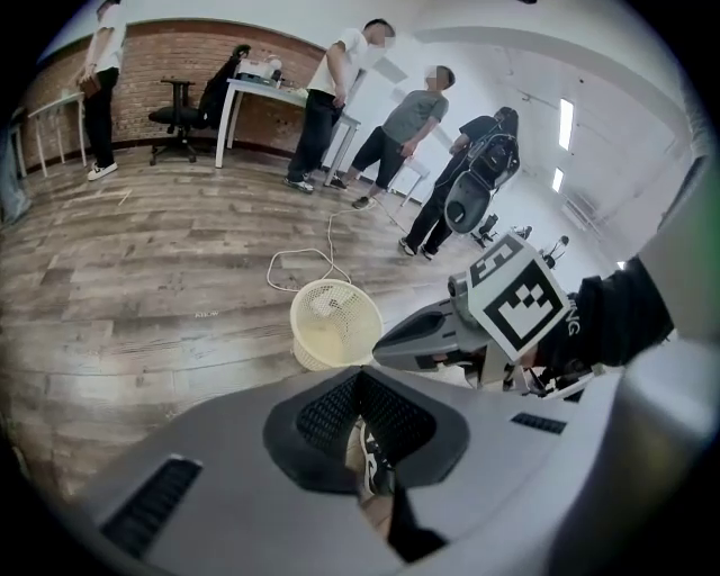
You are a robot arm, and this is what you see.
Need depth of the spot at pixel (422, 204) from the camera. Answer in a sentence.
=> That's 359 cm.
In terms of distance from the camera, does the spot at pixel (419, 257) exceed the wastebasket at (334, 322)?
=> Yes.
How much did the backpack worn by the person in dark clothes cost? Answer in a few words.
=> Can't tell from the photo.
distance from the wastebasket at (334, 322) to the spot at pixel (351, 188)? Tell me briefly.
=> About 196 cm apart.
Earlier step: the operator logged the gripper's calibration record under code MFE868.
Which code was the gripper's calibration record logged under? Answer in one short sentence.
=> It was logged under code MFE868.
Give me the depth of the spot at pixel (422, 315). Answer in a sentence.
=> I'd estimate 19 cm.
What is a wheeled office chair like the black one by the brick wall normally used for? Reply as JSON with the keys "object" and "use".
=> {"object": "office chair", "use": "sitting on, usually while working at a desk or table"}
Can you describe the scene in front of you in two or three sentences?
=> I see an indoor room with a wood-look floor, white walls and a section of brick, with several people standing near light-coloured tables. A pale, perforated basket sits on the floor near a loose white cable. Gripper parts fill the foreground, including another device carrying black-and-white square markers.
